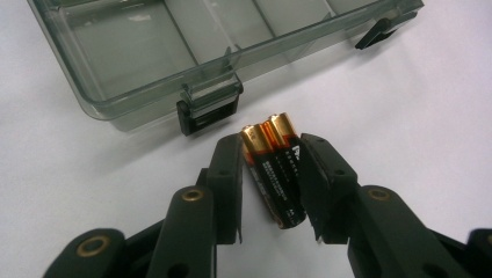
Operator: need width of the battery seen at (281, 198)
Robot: 14 mm
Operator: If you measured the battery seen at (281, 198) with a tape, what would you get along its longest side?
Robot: 46 mm
